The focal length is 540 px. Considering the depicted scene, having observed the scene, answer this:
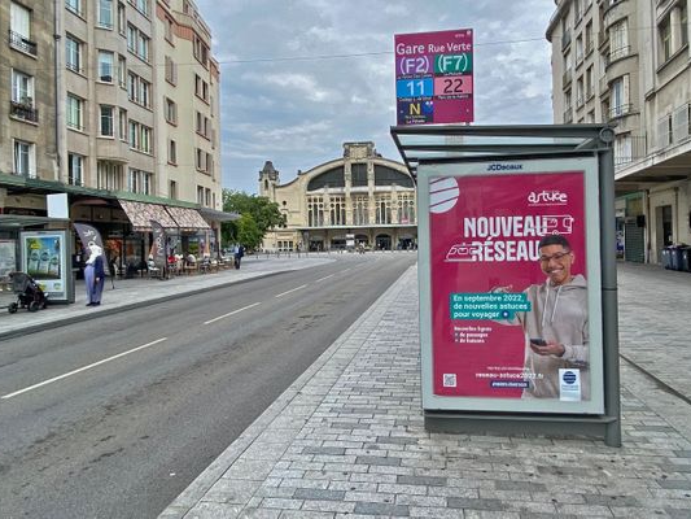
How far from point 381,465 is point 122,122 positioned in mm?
29833

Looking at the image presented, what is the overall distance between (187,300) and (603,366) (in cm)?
1562

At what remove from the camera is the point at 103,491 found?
3.82 metres

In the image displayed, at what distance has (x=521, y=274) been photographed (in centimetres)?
433

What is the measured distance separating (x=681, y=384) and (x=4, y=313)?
15.4 metres

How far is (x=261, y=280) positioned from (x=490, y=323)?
2354 cm

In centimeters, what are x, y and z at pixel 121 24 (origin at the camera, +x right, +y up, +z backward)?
(-1237, 1297, -2963)

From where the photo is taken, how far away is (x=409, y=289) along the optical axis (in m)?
18.3

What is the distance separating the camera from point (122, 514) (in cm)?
347

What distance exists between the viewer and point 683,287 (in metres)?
16.9

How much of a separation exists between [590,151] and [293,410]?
3.50 m

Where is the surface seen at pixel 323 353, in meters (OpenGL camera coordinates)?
(-0.34, -1.44, -8.30)

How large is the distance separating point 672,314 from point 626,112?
22707 millimetres

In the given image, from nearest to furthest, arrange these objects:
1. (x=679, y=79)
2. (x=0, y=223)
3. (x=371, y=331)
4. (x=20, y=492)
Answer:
(x=20, y=492), (x=371, y=331), (x=0, y=223), (x=679, y=79)

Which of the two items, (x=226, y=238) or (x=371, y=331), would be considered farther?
(x=226, y=238)

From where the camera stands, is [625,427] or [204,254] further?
[204,254]

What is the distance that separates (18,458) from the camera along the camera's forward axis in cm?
447

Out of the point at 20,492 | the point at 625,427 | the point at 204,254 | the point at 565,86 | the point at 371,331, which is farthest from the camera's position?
the point at 565,86

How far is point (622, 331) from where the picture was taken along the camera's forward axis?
31.4 ft

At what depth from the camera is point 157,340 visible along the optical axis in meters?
10.1

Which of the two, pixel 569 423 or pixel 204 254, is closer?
pixel 569 423

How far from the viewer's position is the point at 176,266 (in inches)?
1189

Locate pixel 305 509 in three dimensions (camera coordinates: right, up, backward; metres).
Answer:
(-0.25, -1.54, -3.35)
